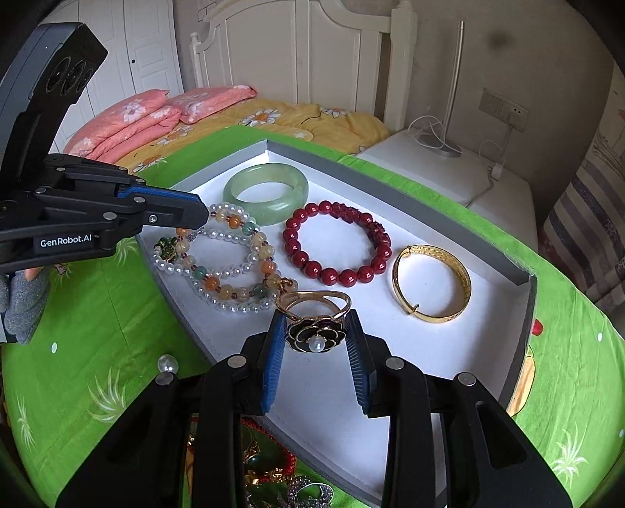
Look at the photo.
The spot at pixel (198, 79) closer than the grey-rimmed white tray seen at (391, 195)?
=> No
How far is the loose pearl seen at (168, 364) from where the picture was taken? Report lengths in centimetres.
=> Roughly 11.4 centimetres
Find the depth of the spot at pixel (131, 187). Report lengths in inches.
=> Roughly 4.5 inches
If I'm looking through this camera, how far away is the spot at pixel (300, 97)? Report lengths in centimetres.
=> Roughly 95.1 centimetres
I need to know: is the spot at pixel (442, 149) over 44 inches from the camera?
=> No
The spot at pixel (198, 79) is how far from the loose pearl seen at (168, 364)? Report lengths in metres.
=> Roughly 1.987 metres
